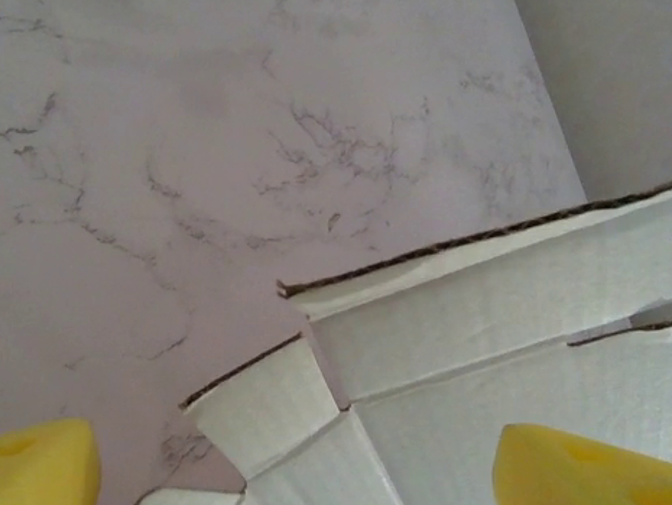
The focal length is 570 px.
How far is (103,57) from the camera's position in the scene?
219mm

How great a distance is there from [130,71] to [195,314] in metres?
0.102

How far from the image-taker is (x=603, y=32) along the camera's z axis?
62.7 centimetres

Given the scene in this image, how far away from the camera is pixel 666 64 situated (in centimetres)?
60.8

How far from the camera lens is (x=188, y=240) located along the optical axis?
0.228 meters

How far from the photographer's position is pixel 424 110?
40.5cm

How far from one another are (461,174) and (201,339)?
0.871 feet

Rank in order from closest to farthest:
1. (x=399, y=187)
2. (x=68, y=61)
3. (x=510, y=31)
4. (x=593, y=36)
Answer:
(x=68, y=61), (x=399, y=187), (x=510, y=31), (x=593, y=36)

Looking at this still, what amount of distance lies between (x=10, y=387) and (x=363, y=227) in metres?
0.200

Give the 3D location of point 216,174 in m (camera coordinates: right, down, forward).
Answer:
(-0.053, -0.034, 0.248)

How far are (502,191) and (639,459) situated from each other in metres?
0.410

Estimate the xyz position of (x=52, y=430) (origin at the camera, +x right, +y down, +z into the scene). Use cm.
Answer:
(-4.3, 2.7, 8.1)

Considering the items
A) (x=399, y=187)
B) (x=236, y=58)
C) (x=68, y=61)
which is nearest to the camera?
(x=68, y=61)

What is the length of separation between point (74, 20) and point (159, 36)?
38 millimetres

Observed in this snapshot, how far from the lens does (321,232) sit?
291 millimetres

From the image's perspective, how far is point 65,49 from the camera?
0.207 m

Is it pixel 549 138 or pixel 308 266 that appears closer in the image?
pixel 308 266

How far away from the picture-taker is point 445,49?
1.495 ft

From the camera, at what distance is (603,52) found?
634 mm

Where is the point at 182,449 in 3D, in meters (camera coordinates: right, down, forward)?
(-0.057, 0.073, 0.203)

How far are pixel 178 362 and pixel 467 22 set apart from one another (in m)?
0.413

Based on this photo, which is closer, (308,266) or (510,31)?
(308,266)

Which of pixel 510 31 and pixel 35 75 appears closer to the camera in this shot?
pixel 35 75
